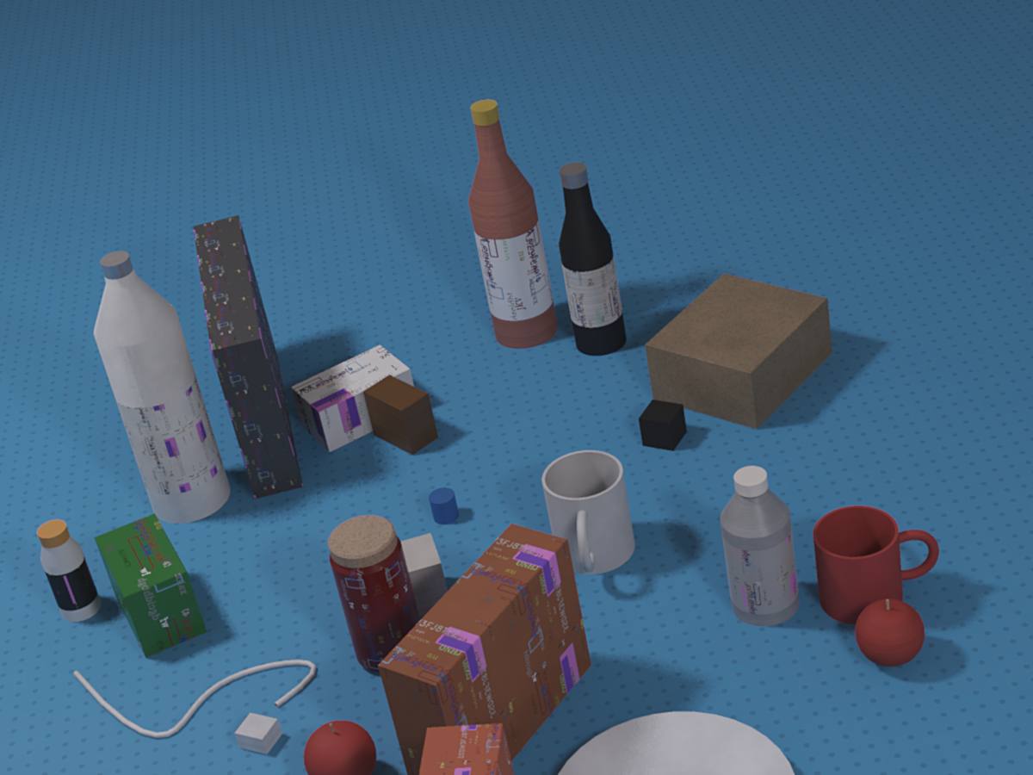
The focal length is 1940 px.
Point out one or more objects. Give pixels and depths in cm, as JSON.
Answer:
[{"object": "box", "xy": [739, 350], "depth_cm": 209.0}]

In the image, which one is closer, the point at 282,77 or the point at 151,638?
the point at 151,638

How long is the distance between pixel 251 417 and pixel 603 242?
17.39 inches

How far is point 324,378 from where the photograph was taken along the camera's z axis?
2.212 meters

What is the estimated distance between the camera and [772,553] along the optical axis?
5.857 feet

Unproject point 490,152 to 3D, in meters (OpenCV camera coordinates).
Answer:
(-0.029, -0.263, 2.181)

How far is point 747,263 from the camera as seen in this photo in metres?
2.377

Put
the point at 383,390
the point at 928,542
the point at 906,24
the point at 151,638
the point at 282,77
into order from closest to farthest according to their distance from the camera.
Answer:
the point at 928,542, the point at 151,638, the point at 383,390, the point at 906,24, the point at 282,77

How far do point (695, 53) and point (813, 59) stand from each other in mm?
185

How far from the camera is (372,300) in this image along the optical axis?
245.0 cm

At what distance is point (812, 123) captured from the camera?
265.3 cm

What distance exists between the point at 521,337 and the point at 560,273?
17.0 cm

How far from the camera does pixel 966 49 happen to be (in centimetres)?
276.2

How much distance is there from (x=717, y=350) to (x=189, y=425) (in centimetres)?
57.1

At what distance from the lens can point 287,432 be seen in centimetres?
209.9

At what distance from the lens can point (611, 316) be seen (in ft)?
7.342

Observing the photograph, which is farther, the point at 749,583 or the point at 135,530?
the point at 135,530

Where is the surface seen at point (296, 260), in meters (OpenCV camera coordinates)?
(-0.291, -0.168, 2.570)
